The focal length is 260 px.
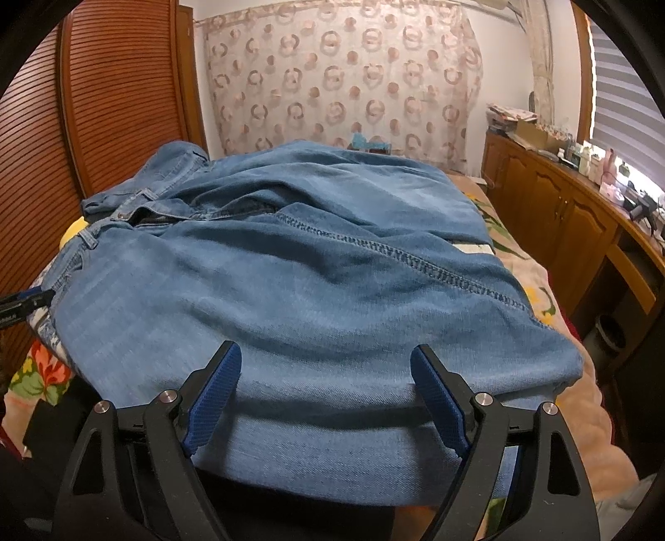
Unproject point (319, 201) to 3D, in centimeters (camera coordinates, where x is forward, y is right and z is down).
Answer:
(24.5, -0.5, -7.3)

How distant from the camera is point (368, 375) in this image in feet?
0.434

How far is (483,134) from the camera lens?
63.90 inches

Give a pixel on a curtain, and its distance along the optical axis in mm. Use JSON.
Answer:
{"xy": [346, 84], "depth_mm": 1612}

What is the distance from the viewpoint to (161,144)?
0.976m

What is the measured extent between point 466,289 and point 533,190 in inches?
60.81

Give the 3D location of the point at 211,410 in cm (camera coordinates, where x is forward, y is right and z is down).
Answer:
(7.5, -4.0, 4.8)

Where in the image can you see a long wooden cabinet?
(553, 209)

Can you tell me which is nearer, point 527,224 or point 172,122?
point 172,122

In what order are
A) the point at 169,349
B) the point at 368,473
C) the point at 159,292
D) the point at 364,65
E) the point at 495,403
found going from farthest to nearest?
the point at 364,65
the point at 159,292
the point at 169,349
the point at 368,473
the point at 495,403

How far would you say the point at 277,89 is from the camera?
5.542ft

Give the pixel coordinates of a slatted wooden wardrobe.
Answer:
(104,105)

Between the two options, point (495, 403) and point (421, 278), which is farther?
point (421, 278)

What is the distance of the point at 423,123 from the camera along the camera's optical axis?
66.43 inches

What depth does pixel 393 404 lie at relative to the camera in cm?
10.6

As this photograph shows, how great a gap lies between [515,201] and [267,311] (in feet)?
6.048

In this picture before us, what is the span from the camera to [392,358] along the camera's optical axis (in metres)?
0.138

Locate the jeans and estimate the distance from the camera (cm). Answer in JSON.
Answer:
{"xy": [312, 271], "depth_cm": 20.1}

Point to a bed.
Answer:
[597, 422]

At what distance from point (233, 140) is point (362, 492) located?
8.248 feet

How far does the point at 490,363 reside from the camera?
12.7 centimetres

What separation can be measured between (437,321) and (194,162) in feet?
1.671
